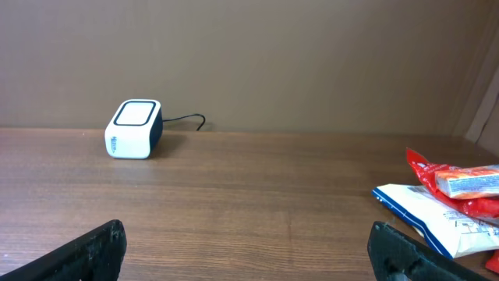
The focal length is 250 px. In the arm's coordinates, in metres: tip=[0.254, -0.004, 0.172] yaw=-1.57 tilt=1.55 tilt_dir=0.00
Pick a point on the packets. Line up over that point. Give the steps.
Packets: pixel (453, 204)
Going straight down, the gripper lands: below the picture
Offset right in the picture ≈ 0.263 m
Offset up in the picture ≈ 0.180 m
Picture right, in the arm's axes = (cos(yaw), sin(yaw)) = (cos(-1.57), sin(-1.57)) = (0.001, -1.000)
Picture up, in the arm's axes = (-sin(yaw), cos(yaw)) = (1.000, 0.001)
Move = offset right * picture right + offset up * picture up = 0.263 * (0.001, -1.000) + 0.180 * (1.000, 0.001) = (0.180, -0.263) m
New position = tip + move = (0.254, -0.004) + (0.180, -0.263) = (0.434, -0.267) m
Distance to move = sqrt(0.180^2 + (-0.263)^2) = 0.319 m
Lined up before the move (within 0.02 m)? 0.319 >= 0.02, so no
